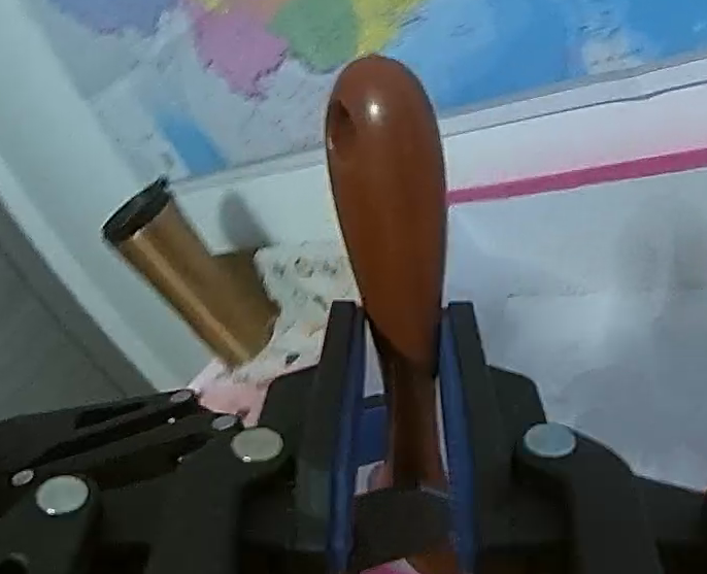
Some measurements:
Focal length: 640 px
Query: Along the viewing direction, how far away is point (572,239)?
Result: 15.2 in.
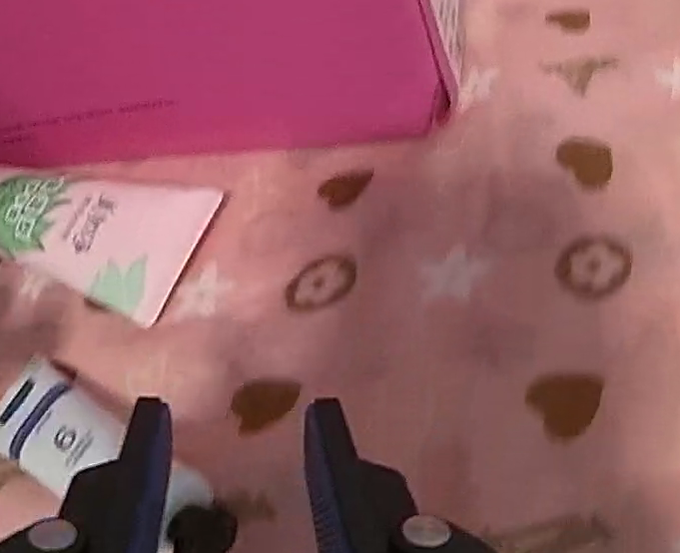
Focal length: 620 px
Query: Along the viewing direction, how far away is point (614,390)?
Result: 5.3 in.
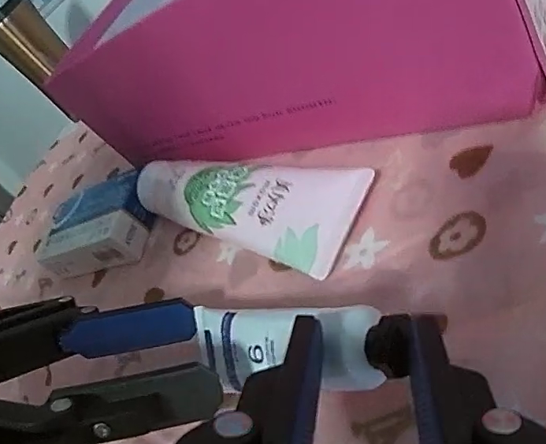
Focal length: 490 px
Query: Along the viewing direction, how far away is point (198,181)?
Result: 9.8 in.
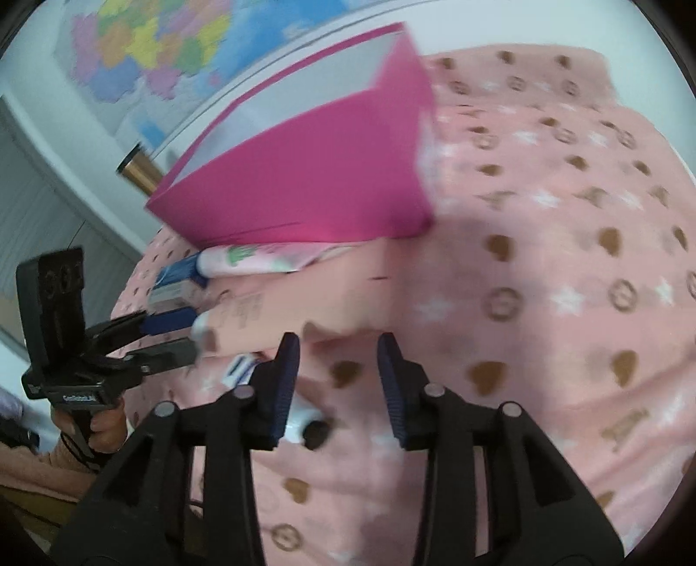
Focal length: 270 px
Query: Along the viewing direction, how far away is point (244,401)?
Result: 2.7 in.
